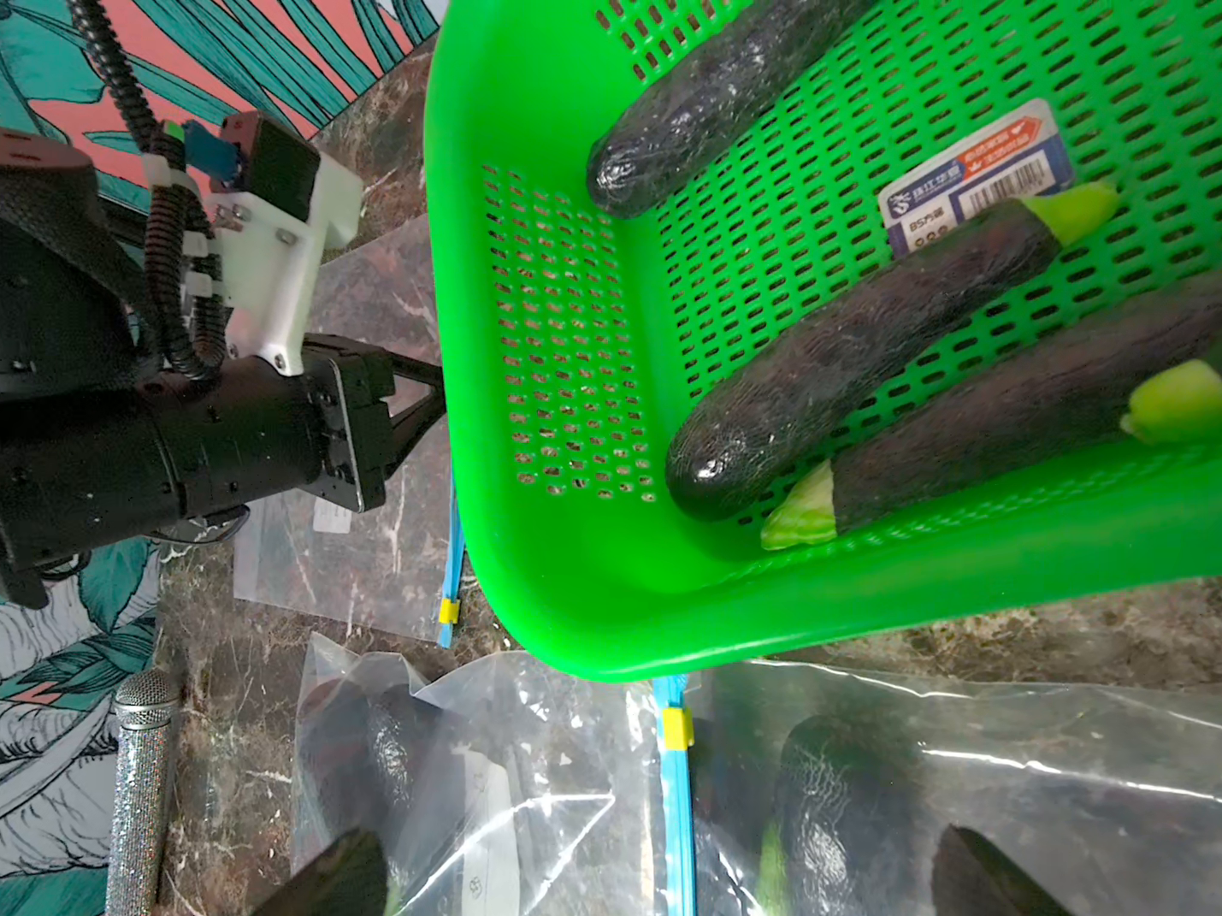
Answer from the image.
Before I pick it up, is the eggplant at column 772, row 411 wider than 0.06 m? Reply YES or NO.
NO

Quick one: depth of the eggplant at column 772, row 411, in meters? Tell me briefly.
The camera is separated from the eggplant at column 772, row 411 by 0.197 m.

